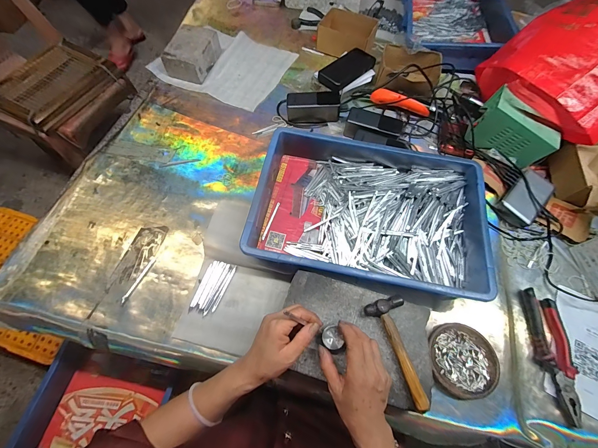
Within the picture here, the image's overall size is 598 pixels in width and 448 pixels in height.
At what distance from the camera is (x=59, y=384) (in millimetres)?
637

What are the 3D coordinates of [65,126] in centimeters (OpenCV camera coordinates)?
(-73.8, -30.9, 85.1)

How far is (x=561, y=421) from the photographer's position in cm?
43.9

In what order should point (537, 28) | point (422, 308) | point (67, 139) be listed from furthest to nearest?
point (67, 139)
point (537, 28)
point (422, 308)

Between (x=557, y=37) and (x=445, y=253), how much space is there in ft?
1.677

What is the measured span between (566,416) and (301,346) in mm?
461

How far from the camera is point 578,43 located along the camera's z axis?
1.751 ft

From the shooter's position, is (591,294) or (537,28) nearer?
(591,294)

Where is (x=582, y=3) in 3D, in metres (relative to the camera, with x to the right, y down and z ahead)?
(0.579, -0.452, 0.551)

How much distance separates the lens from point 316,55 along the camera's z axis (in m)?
0.795

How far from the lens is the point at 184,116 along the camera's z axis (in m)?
0.676

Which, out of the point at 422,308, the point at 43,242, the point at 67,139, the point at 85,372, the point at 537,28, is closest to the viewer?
the point at 422,308

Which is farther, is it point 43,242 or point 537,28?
point 537,28

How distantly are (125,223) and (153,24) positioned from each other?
167.3 centimetres

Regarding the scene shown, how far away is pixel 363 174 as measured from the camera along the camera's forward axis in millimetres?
584

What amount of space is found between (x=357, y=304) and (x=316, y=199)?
0.791ft

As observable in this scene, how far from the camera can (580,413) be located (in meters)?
0.434

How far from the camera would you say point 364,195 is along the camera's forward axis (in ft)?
1.829

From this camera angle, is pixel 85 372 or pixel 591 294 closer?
pixel 591 294

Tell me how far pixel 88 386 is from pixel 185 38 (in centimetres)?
90.2

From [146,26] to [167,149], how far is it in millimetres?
1491

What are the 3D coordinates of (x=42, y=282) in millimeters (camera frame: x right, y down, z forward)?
(-461, 104, 482)

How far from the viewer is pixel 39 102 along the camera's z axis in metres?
0.882
